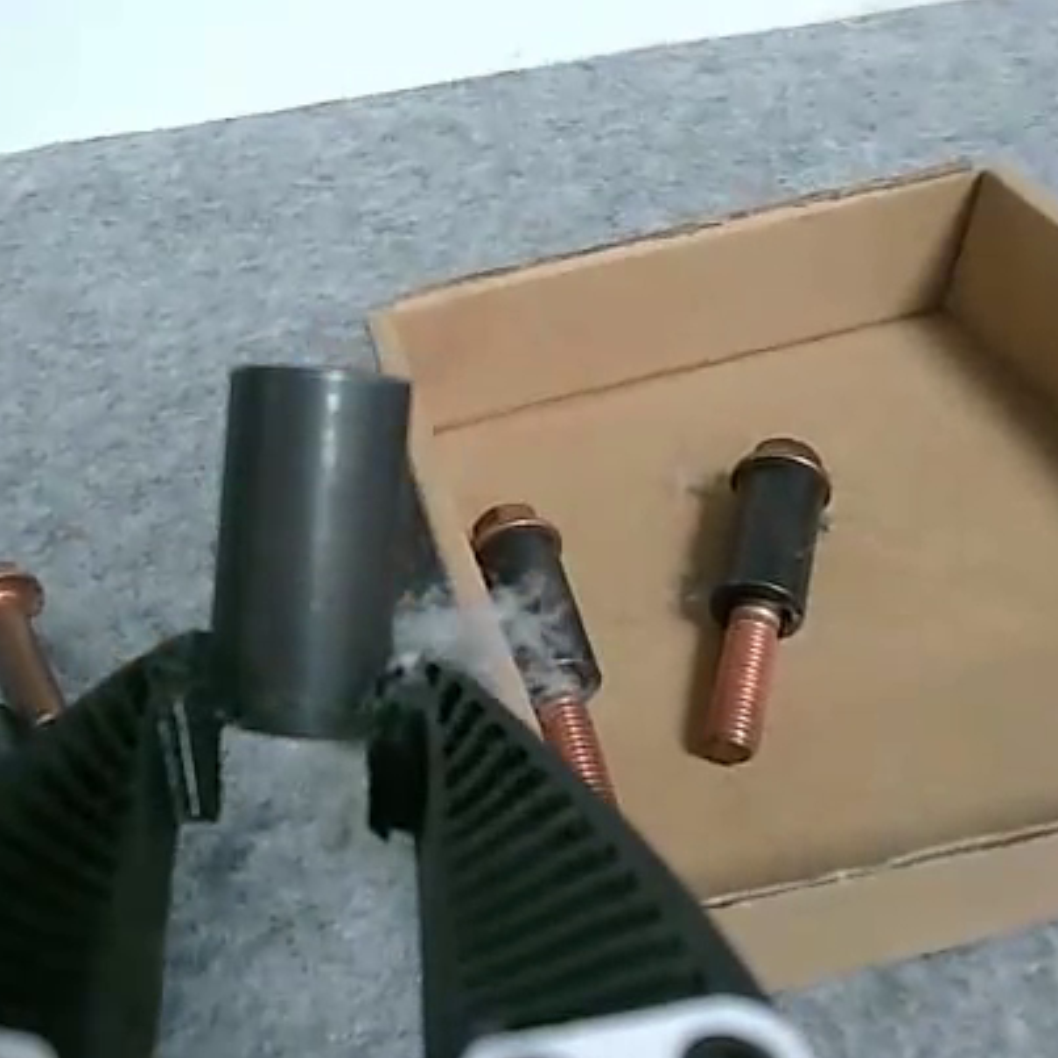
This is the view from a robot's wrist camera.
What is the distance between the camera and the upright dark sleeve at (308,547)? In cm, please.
12.3
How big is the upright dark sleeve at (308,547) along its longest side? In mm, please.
38
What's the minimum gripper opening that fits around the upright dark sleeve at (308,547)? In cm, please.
1.9
